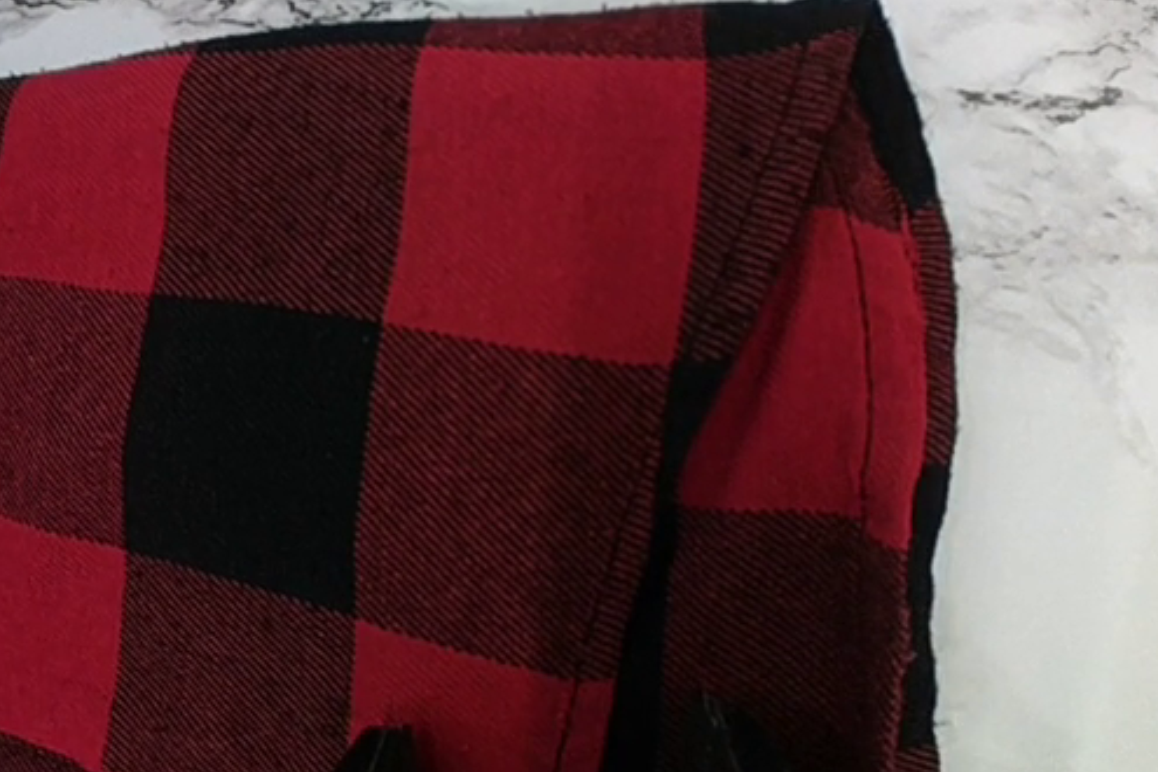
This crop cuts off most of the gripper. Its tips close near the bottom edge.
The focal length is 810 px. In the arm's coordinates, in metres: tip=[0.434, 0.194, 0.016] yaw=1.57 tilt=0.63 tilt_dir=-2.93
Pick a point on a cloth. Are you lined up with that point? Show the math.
Cloth: at (389, 267)
Where the gripper would land, going straight down: (541, 761)
Offset right in the image ≈ -0.020 m
Offset up in the image ≈ 0.064 m
Image right, in the arm's axes = (cos(yaw), sin(yaw)) = (cos(1.57), sin(1.57)) = (0.001, 1.000)
Image up, in the arm's axes = (-sin(yaw), cos(yaw)) = (-1.000, 0.001)
Move = offset right * image right + offset up * image up = -0.020 * (0.001, 1.000) + 0.064 * (-1.000, 0.001) = (-0.064, -0.020) m
Target = tip + move = (0.434, 0.194) + (-0.064, -0.020) = (0.370, 0.174) m
Distance to move = sqrt((-0.064)^2 + (-0.020)^2) = 0.067 m
Lined up (within 0.02 m)? 0.067 >= 0.02, so no
